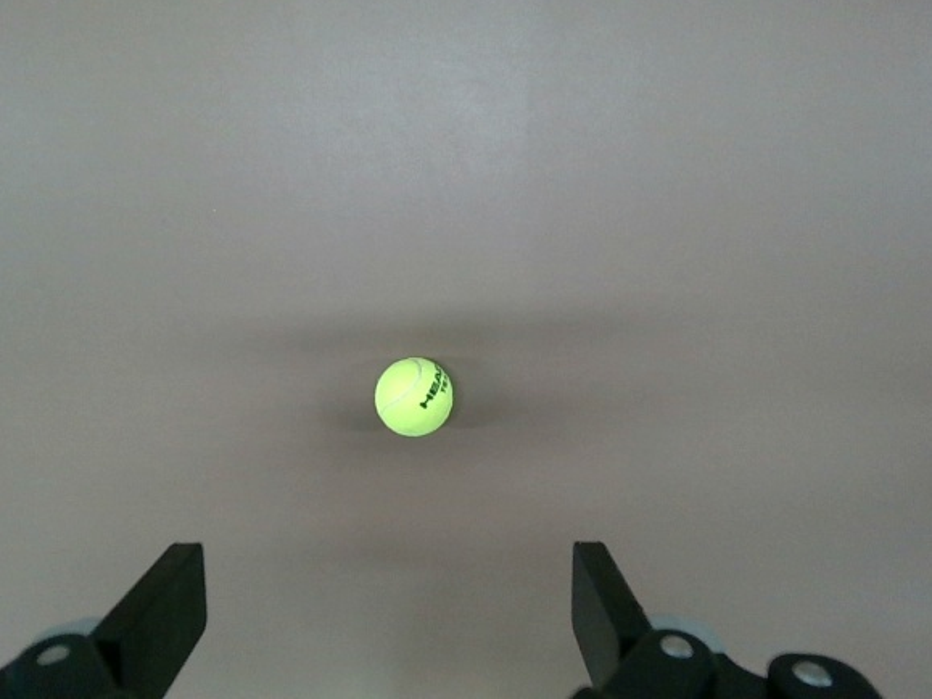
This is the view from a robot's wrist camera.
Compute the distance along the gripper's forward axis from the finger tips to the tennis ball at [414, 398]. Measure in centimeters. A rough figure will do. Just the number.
32

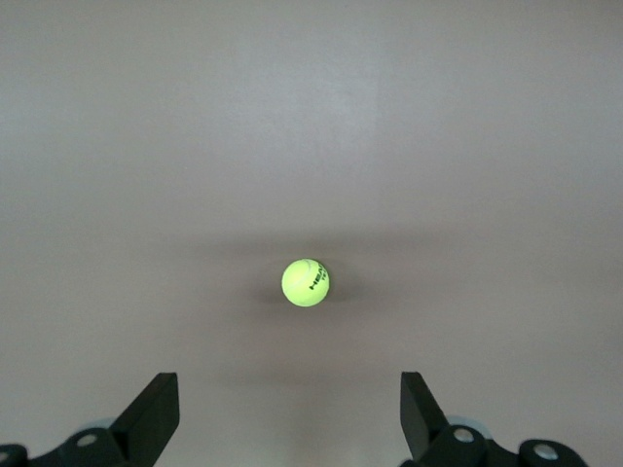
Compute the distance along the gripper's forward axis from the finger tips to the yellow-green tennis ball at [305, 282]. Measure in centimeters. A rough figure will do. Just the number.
31

